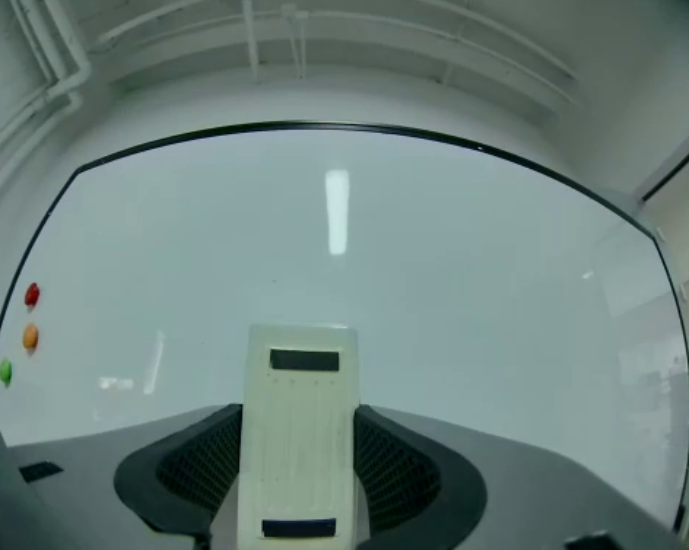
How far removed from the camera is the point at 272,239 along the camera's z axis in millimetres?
150

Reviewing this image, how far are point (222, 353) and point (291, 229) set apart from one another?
0.097 metres

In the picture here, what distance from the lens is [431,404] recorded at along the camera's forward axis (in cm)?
11.1

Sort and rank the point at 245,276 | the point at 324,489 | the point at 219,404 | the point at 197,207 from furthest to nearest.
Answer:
the point at 197,207 → the point at 245,276 → the point at 219,404 → the point at 324,489

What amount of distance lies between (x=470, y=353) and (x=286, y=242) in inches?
5.58

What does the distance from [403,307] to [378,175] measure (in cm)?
12.0

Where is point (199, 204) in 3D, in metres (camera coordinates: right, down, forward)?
(-0.124, -0.064, 0.162)

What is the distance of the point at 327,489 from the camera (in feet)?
0.225

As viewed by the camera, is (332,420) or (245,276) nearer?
(332,420)

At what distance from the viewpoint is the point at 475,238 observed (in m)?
0.169

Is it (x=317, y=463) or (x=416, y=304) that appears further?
(x=416, y=304)

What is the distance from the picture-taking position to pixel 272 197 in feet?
0.554

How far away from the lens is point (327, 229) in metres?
0.158

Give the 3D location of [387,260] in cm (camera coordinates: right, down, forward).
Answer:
(2.9, -1.0, 15.1)

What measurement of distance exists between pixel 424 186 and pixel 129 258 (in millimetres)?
266

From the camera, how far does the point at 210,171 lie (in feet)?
0.599

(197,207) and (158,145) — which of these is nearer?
(197,207)

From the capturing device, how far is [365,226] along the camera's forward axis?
16.2 centimetres

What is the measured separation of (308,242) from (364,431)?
11.8 centimetres

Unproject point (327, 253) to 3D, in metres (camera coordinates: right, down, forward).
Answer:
(-0.011, -0.015, 0.149)

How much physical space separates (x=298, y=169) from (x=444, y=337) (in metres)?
0.177

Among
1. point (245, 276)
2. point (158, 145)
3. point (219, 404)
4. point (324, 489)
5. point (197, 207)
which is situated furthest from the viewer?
point (158, 145)

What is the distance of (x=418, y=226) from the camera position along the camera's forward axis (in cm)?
16.7
